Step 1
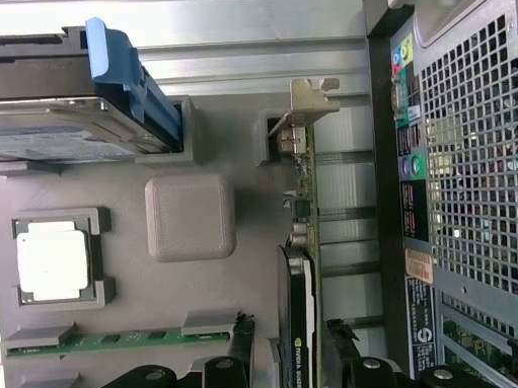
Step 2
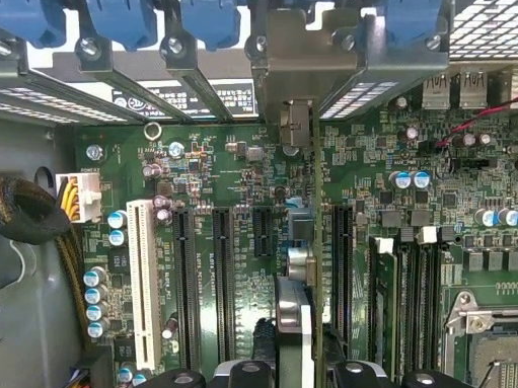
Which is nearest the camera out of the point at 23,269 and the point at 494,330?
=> The point at 23,269.
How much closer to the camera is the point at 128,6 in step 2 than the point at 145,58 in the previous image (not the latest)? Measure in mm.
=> 195 mm.
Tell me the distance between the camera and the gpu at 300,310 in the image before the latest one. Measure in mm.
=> Approximately 197 mm.
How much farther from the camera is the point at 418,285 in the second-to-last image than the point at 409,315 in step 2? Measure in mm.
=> 55 mm.
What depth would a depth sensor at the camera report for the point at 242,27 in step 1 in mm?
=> Approximately 279 mm.
